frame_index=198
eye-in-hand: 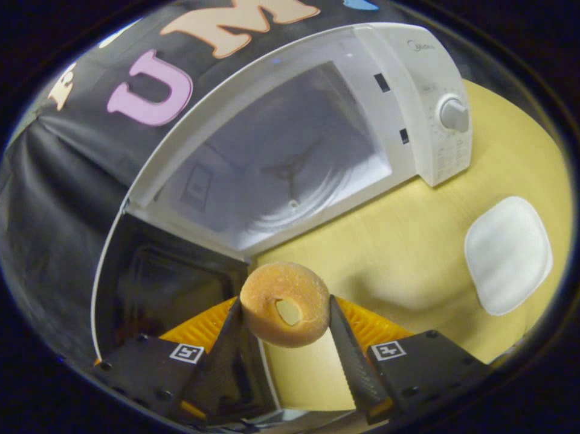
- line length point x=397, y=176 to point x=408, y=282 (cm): 16.1
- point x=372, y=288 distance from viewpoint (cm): 21.7
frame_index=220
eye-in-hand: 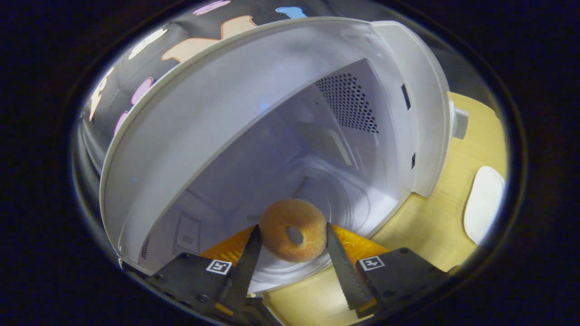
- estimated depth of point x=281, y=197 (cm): 24.9
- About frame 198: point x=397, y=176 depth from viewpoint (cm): 23.6
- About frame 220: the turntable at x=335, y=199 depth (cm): 19.7
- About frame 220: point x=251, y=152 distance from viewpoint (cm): 27.4
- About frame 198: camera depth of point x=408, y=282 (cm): 19.2
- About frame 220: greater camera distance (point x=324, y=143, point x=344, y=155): point x=324, y=143
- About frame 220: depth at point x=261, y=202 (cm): 26.4
